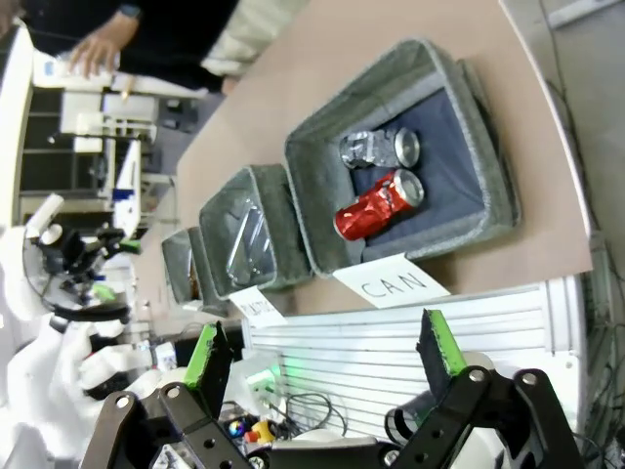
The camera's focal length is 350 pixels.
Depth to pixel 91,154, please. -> roughly 4.483 m
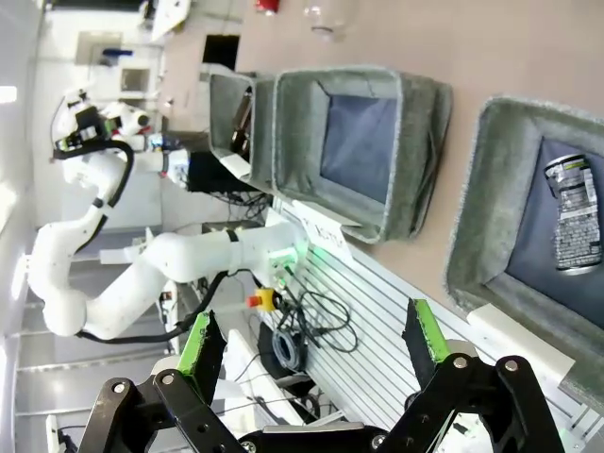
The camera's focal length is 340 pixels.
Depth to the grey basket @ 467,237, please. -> roughly 0.347 m
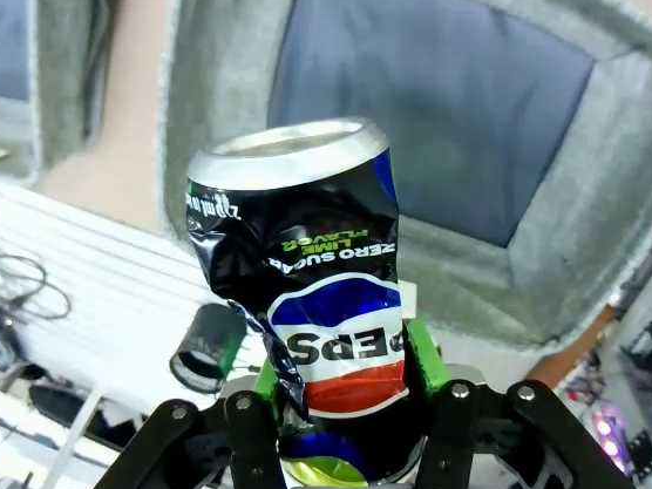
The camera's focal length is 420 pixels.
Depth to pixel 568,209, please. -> roughly 0.275 m
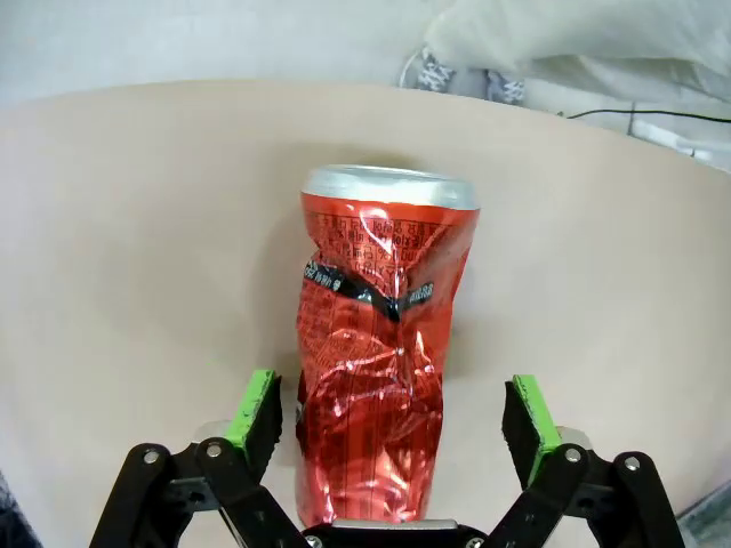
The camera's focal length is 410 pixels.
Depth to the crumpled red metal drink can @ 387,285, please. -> roughly 0.103 m
